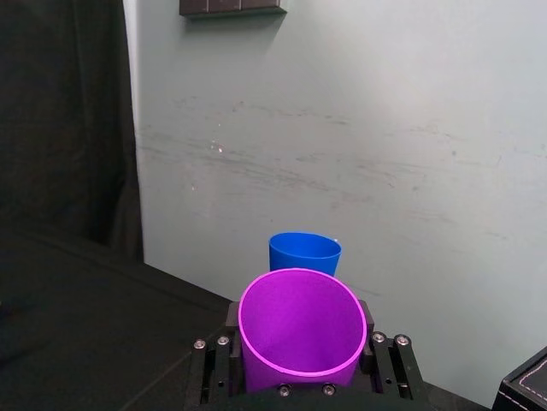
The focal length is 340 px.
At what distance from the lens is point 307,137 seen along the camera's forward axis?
69.8 cm

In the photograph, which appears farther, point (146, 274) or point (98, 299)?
point (146, 274)

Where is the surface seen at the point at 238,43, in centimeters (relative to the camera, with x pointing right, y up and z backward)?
(-7.5, 36.0, -74.0)

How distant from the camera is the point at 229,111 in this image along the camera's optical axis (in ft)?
2.587

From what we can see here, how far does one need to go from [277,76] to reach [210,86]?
18.6 cm

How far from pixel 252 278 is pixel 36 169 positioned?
1.864ft

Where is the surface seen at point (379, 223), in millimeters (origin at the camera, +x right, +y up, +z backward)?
(206, -33, -652)

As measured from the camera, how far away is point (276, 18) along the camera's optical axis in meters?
0.684

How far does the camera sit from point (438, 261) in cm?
60.8

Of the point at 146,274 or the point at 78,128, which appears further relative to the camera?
the point at 78,128

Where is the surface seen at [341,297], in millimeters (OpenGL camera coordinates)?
(32, -42, -155)

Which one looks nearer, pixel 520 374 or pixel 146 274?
pixel 520 374

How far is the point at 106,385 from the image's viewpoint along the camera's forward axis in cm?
34.3

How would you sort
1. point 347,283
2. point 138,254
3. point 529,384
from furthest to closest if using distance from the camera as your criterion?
point 138,254 → point 347,283 → point 529,384

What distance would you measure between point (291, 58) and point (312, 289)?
62.1 cm

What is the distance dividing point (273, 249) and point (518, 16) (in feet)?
1.704

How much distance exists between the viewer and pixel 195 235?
92.9cm

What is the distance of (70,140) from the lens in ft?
2.682

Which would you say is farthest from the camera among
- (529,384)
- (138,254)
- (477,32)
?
(138,254)

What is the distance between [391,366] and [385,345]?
0.010 m

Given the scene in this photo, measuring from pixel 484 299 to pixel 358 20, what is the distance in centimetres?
54.0

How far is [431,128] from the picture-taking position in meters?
0.574

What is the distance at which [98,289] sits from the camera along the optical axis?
20.21 inches
